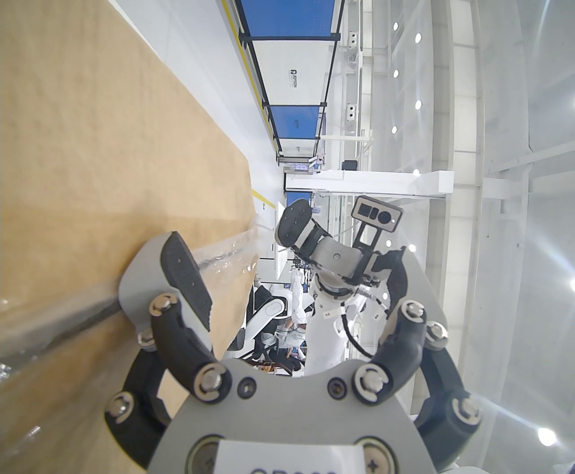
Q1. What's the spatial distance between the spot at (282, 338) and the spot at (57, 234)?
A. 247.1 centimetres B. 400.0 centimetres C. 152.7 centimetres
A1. A. 247.1 centimetres

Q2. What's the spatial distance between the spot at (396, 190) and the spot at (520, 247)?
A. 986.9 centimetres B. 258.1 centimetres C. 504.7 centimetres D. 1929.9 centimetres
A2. B. 258.1 centimetres

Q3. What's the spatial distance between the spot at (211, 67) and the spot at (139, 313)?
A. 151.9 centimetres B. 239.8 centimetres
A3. B. 239.8 centimetres

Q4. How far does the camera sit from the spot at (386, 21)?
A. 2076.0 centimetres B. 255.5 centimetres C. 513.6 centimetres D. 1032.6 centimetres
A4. C. 513.6 centimetres

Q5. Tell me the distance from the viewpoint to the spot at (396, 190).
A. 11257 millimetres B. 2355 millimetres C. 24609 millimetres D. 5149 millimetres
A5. D. 5149 millimetres

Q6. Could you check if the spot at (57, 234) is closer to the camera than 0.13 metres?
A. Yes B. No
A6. A. Yes

